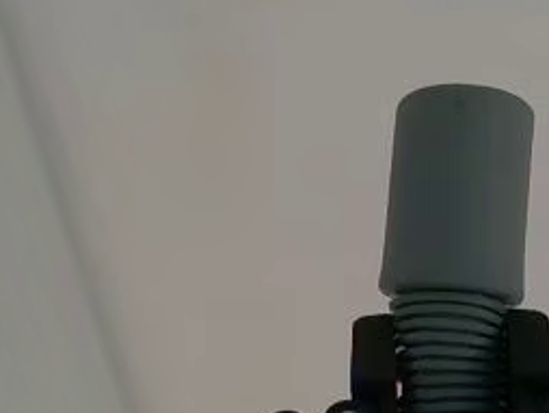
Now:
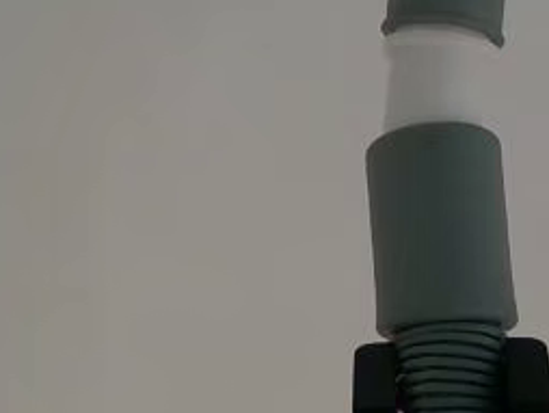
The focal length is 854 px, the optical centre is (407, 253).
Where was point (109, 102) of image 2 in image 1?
[265, 14]
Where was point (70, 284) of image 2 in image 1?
[280, 196]
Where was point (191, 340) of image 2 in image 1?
hidden
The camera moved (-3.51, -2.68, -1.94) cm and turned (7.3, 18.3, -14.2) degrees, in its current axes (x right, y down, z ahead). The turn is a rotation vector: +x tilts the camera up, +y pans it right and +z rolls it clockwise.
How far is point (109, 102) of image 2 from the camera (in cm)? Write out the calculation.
Same point in image 1: (265, 14)
Lens distortion: small
With the camera's turn undone = (265, 14) rotated by (-7.3, -18.3, 14.2) degrees = (28, 46)
Parallax in x = 28 - 109 = -81 px
Pixels from centre = 28 - 407 = -379 px
Depth = (focal length × move right - pixels from centre × move ahead) / parallax = (854 × (-3.51) - (-379) × (-1.94)) / (-81) = (-2997.54 - 735.26) / (-81) = -3732.8 / (-81) = 46.1 cm
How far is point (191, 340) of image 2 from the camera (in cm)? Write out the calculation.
Same point in image 1: hidden, so can't triangulate
Depth ≈ 48.4 cm
